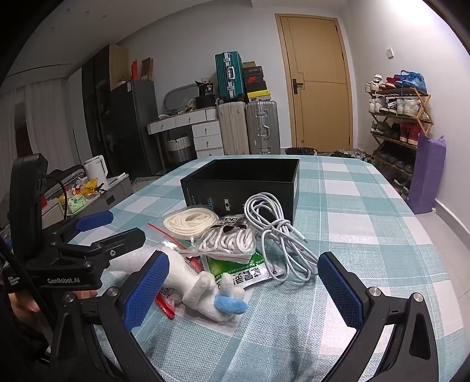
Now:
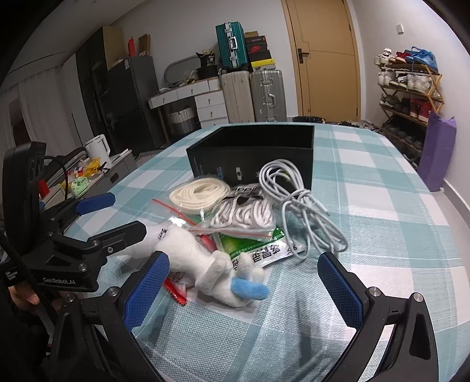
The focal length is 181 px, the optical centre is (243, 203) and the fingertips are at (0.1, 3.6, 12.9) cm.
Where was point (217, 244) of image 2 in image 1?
[204, 266]
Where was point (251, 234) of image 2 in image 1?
[234, 257]
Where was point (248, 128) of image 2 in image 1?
[238, 161]
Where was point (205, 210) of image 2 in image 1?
[195, 237]
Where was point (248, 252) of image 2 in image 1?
[231, 274]
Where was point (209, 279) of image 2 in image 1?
[194, 293]
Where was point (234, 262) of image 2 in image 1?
[218, 283]
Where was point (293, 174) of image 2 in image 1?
[274, 205]
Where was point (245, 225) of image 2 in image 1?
[228, 250]
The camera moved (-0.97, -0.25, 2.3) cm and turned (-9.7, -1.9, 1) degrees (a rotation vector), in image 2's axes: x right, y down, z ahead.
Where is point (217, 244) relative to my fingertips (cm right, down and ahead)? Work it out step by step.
Same point in image 1: (204, 266)
Lens distortion: too large to triangulate
Depth ≈ 17.8 cm
Right of the camera = (x - centre x) × depth / focal length = (217 - 243) × 17.8 / 181 = -2.6 cm
Down from the camera = (y - centre y) × depth / focal length = (244 - 203) × 17.8 / 181 = 4.0 cm
Offset = (right, down, depth) - fingertips = (-2.6, 4.0, 17.8) - (0.1, 3.6, 12.9) = (-2.7, 0.4, 4.9) cm
Would closing now pinch that exact spot? no
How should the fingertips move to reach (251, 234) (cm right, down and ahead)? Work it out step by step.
Same point in image 1: (234, 257)
Lens distortion: too large to triangulate
Depth ≈ 13.5 cm
Right of the camera = (x - centre x) × depth / focal length = (251 - 243) × 13.5 / 181 = 0.6 cm
Down from the camera = (y - centre y) × depth / focal length = (234 - 203) × 13.5 / 181 = 2.3 cm
Offset = (right, down, depth) - fingertips = (0.6, 2.3, 13.5) - (0.1, 3.6, 12.9) = (0.5, -1.3, 0.6) cm
Would closing now pinch that exact spot? maybe
